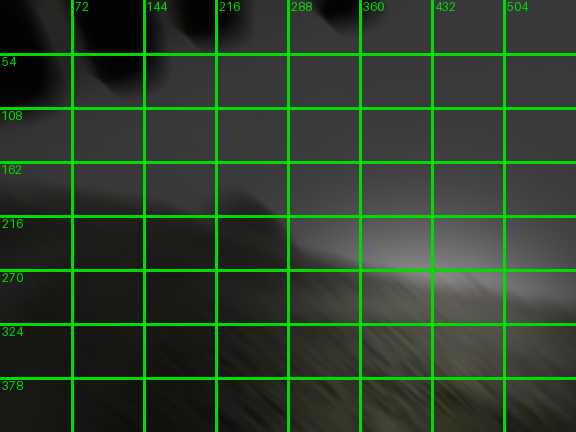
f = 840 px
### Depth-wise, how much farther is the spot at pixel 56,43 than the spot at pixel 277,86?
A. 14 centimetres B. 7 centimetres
A

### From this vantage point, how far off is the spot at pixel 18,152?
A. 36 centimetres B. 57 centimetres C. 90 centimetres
B

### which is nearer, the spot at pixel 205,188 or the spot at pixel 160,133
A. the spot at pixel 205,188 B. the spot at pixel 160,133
A

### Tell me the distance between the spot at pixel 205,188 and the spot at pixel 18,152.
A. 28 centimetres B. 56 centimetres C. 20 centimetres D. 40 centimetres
C

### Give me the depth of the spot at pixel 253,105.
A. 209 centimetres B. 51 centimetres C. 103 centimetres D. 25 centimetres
B

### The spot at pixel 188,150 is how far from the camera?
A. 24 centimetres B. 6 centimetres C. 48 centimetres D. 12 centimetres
C

